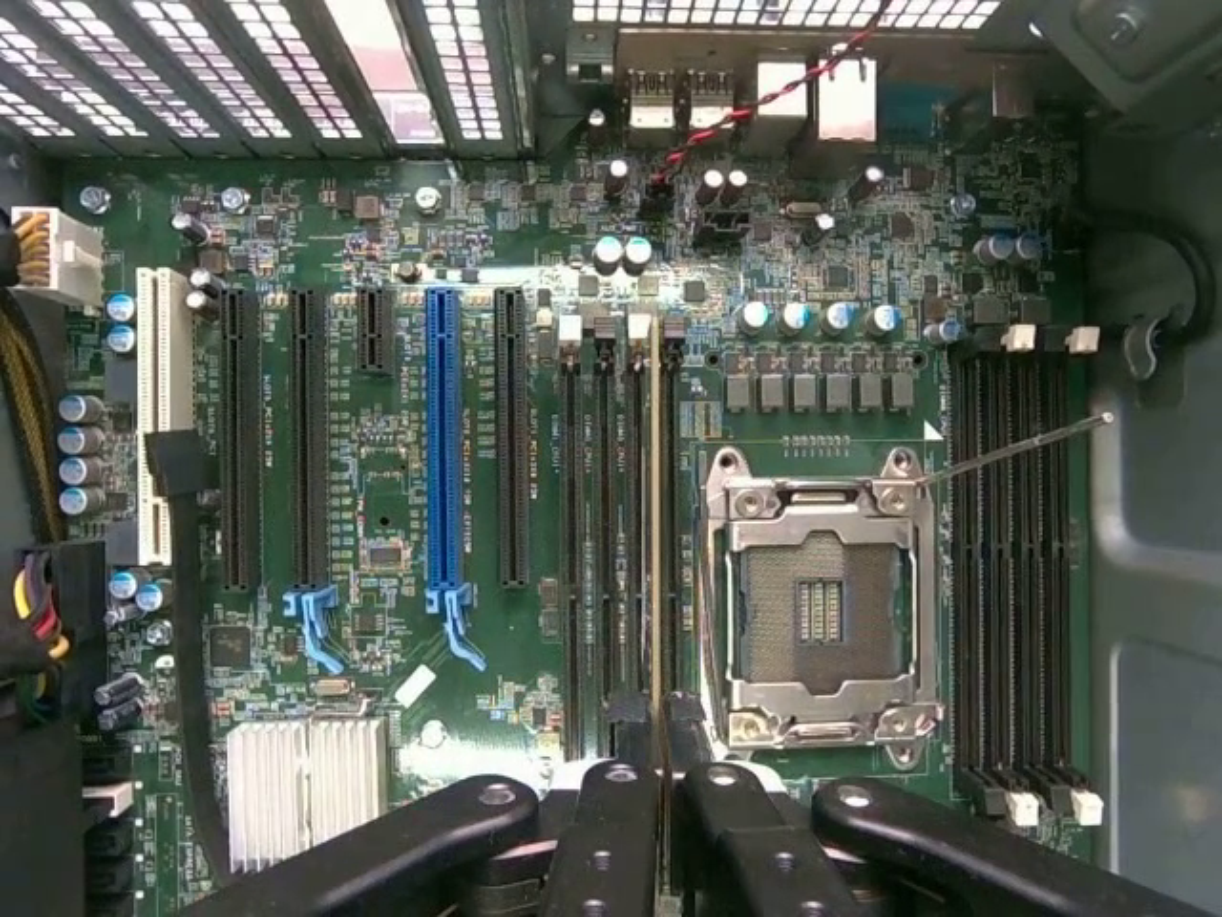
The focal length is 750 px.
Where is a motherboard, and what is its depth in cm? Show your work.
Position in the image: (562, 434)
Opposite edges: (97, 538), (1084, 503)
Size in the image = sqrt((1084 - 97)^2 + (538 - 503)^2) = 988 px
True size: about 31.3 cm
Depth = focal length * true size / size in the image = 750 * 31.3 / 988 = 23.8 cm
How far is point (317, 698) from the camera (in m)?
0.23
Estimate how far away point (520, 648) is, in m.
0.23
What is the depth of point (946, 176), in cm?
24.3
